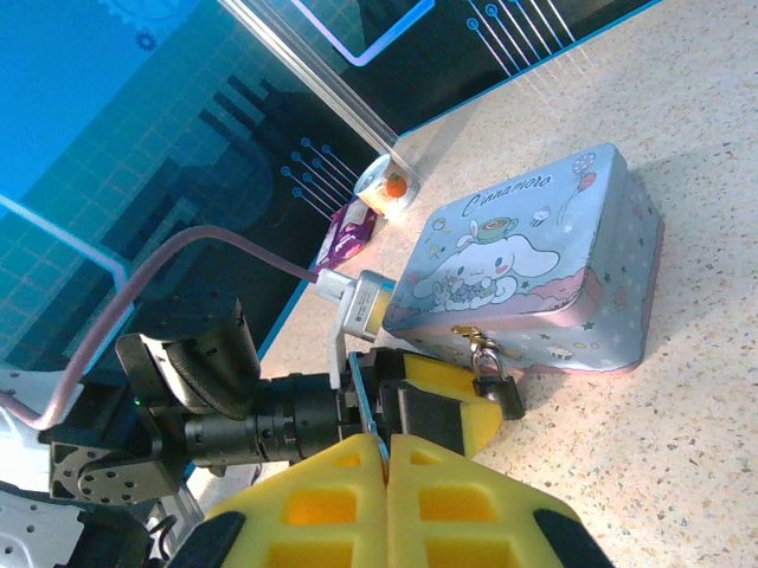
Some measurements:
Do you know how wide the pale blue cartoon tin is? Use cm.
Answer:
18.4
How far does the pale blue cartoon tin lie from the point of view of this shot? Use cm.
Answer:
29.3
